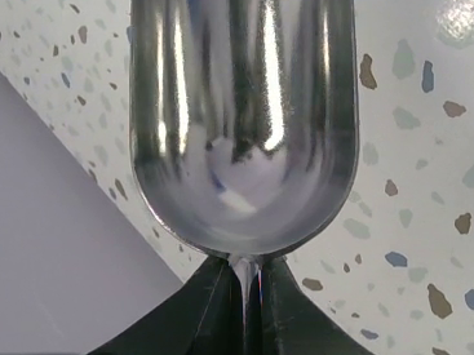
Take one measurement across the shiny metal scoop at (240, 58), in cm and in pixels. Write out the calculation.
Actual size ≈ 5.5 cm
Opposite edges: (132, 58), (354, 58)
Size in the image = 354 − 132 = 222 px
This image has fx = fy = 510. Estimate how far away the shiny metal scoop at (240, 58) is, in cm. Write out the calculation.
Distance = focal length × actual size / size in the image = 510 × 5.5 / 222 = 12.6 cm
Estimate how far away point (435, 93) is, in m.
0.247
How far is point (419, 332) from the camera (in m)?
0.338
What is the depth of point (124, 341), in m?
0.079
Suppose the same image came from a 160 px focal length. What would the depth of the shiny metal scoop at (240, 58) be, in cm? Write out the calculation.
Distance = focal length × actual size / size in the image = 160 × 5.5 / 222 = 4.0 cm
